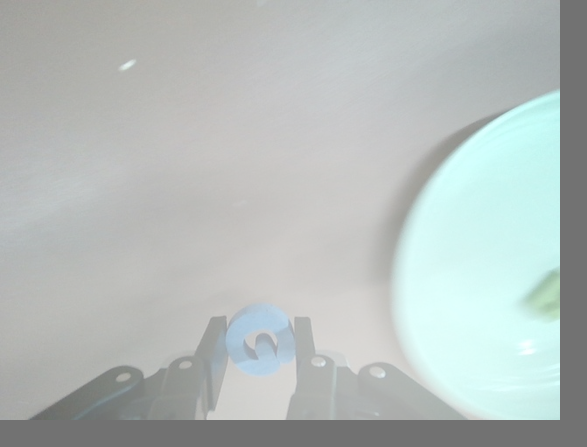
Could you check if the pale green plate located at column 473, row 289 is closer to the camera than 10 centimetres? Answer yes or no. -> no
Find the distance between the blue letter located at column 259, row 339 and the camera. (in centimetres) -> 14.8
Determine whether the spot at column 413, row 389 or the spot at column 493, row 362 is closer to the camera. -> spot at column 413, row 389
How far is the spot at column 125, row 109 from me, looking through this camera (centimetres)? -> 18.9
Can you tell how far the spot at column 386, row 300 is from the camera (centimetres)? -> 21.4
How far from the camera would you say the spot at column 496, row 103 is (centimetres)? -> 19.2
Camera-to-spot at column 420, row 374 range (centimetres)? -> 22.6
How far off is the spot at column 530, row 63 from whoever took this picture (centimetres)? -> 18.8
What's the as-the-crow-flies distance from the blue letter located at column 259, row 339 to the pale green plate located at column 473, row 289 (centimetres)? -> 14.4
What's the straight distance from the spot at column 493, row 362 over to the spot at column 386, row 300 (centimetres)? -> 8.2
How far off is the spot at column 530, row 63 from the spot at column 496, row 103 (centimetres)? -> 2.7
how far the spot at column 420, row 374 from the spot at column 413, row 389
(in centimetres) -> 14.8
